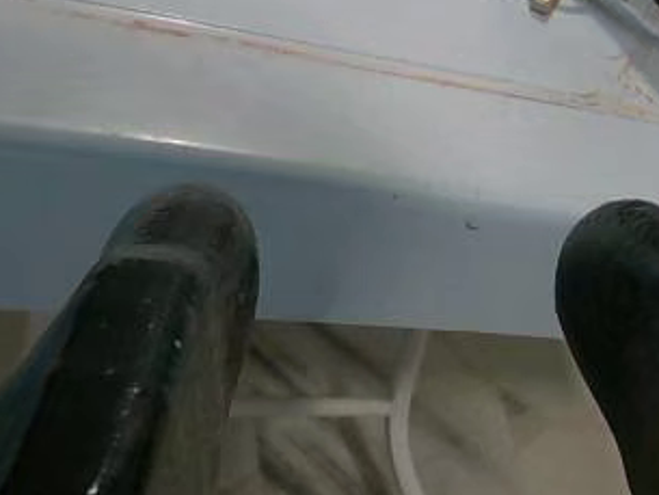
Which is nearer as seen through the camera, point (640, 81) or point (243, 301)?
point (243, 301)

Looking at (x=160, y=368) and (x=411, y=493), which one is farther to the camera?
(x=411, y=493)

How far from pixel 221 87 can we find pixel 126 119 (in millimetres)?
21

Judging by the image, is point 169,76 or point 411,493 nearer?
point 169,76

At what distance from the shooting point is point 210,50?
16.0 centimetres

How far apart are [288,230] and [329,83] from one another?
0.103 ft

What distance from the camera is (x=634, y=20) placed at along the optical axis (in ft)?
0.752

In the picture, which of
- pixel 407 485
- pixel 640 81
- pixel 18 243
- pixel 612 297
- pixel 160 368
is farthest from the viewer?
pixel 407 485

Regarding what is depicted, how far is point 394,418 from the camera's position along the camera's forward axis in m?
0.843

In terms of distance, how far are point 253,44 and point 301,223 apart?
3.7 cm

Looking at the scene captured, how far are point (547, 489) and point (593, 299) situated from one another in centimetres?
95.2

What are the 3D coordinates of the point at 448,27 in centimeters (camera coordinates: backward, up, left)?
(-19.5, 5.1, -2.7)

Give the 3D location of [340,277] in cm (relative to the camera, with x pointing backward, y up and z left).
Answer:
(-16.8, -0.6, -0.2)

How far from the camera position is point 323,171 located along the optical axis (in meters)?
0.152

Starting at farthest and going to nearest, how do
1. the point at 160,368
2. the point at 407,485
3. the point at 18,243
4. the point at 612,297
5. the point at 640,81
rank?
the point at 407,485
the point at 640,81
the point at 18,243
the point at 612,297
the point at 160,368

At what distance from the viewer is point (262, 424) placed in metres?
0.932

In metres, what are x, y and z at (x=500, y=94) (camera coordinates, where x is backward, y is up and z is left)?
(-0.185, 0.033, -0.037)

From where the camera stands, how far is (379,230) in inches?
6.36

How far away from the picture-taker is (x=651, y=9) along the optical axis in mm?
237

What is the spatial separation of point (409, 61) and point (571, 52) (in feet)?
0.167

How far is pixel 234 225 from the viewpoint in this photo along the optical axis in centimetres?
10.0

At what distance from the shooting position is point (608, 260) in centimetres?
9.5

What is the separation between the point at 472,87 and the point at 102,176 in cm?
8.3
